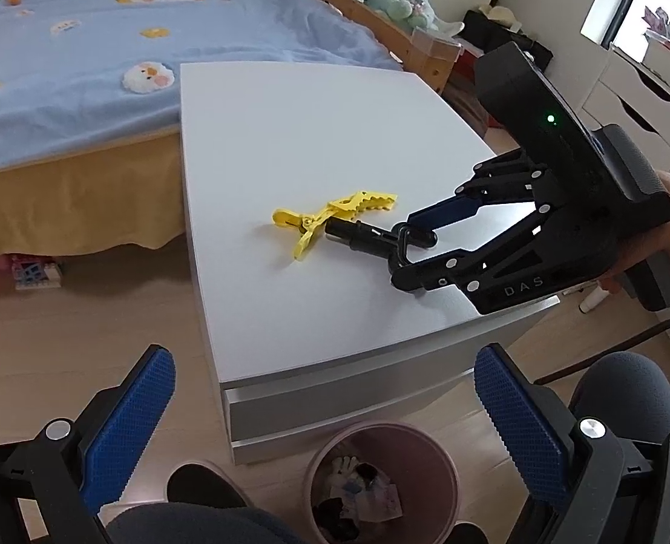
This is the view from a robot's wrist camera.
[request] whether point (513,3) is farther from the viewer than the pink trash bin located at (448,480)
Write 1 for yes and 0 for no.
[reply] 1
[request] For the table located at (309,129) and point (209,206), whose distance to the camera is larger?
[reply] The table located at (309,129)
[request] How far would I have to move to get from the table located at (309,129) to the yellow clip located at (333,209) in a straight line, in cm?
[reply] ~12.1 cm
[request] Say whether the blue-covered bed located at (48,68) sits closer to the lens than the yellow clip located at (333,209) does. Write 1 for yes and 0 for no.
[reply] 0
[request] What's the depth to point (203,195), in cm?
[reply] ~25.6 cm
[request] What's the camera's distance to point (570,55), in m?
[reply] ~1.236 m
